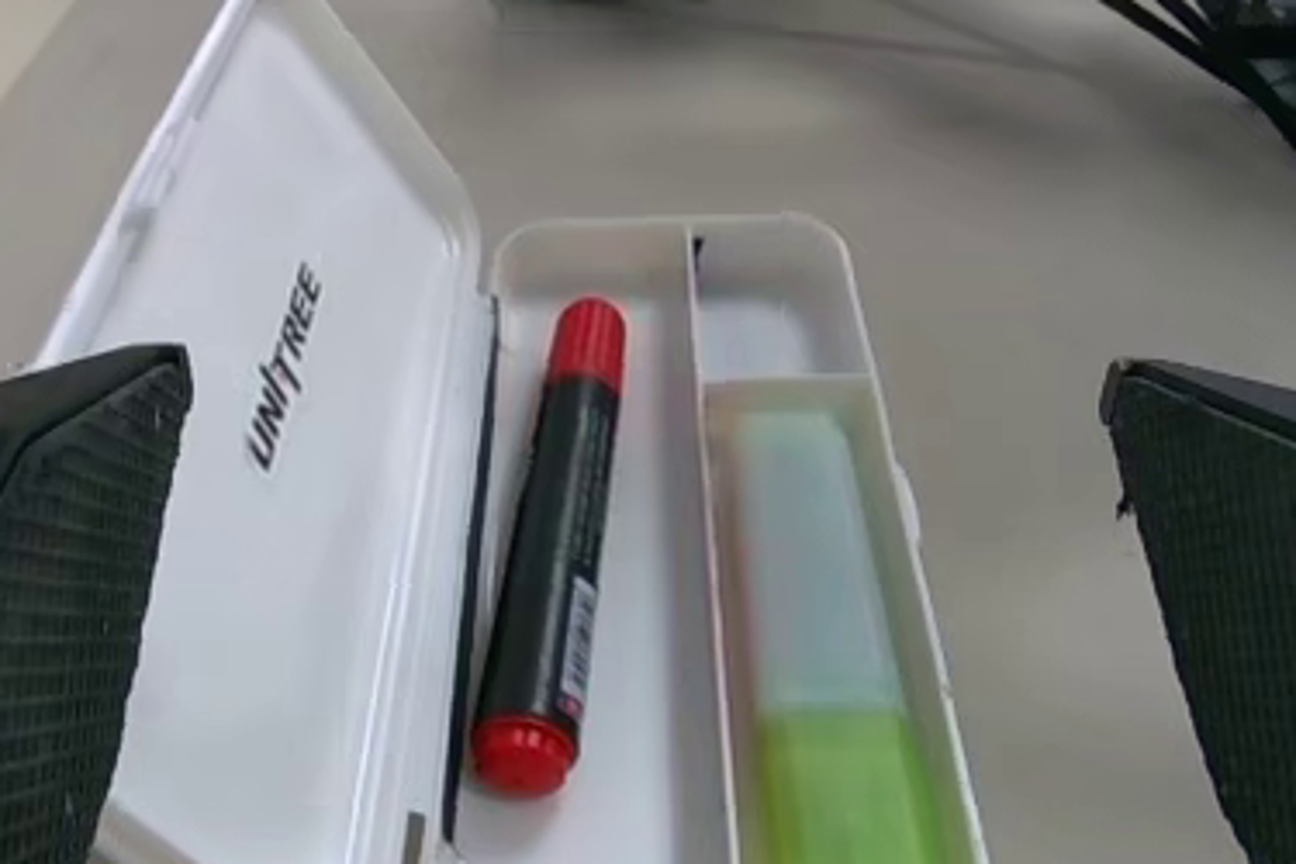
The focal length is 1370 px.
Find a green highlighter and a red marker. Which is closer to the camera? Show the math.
Green highlighter: pixel (827, 672), depth ~ 23.2 cm
Red marker: pixel (554, 537), depth ~ 25.8 cm
Comparison: 23.2 < 25.8
Closer to the camera: green highlighter
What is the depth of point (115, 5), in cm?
46.7
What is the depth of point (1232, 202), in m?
0.350
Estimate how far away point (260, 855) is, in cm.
18.3
